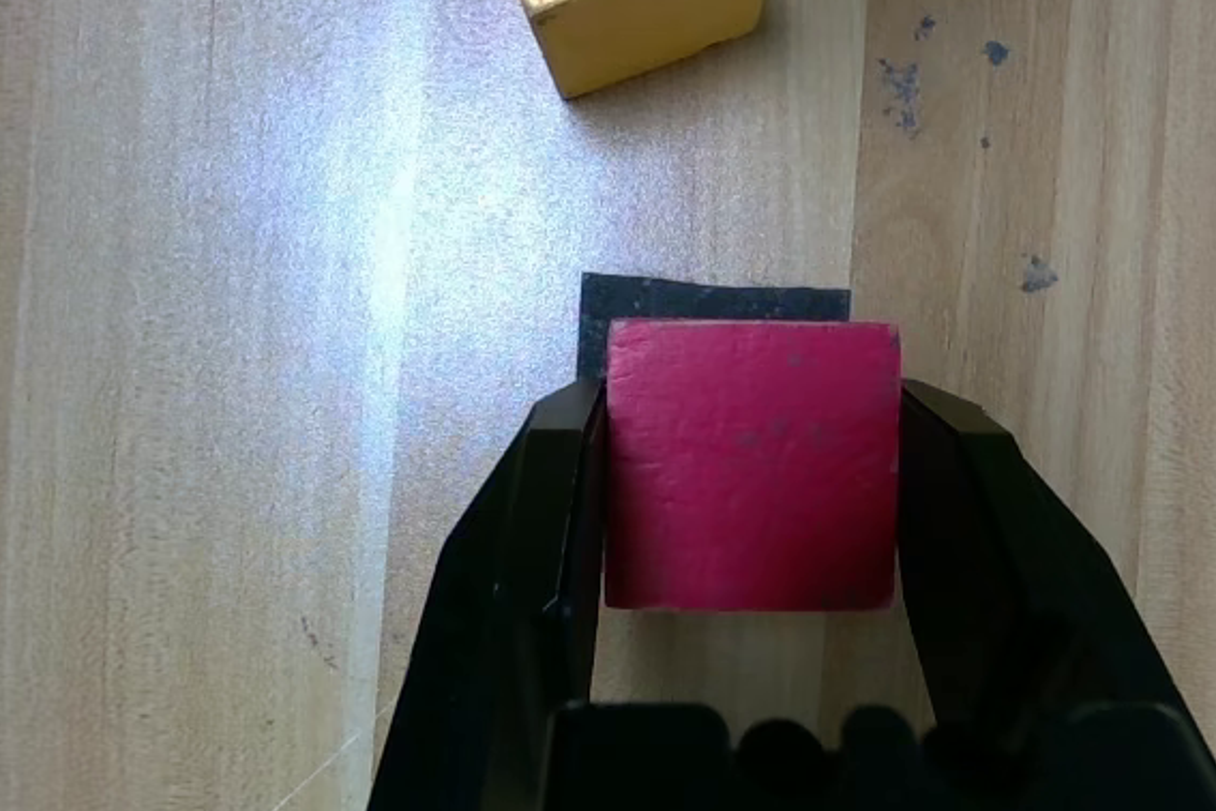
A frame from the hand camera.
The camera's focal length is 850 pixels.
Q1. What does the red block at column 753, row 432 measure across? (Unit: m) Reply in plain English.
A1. The real-world width of the red block at column 753, row 432 is close to 0.040 meters.

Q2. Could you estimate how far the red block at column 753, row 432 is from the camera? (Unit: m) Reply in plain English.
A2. Relative to the camera, the red block at column 753, row 432 sits at a depth of 0.119 meters.

